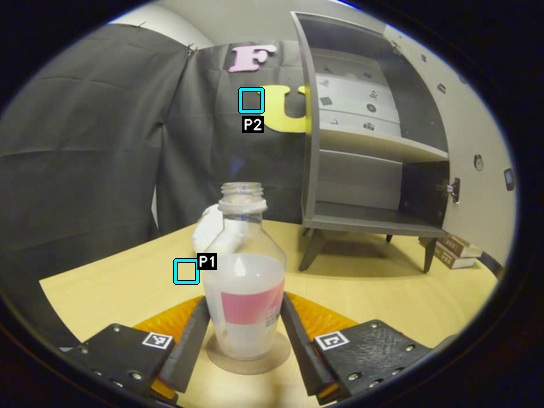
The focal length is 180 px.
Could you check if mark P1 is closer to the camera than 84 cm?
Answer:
Yes.
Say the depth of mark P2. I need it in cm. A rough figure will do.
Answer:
78 cm.
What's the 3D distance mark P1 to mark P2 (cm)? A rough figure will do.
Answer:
89 cm.
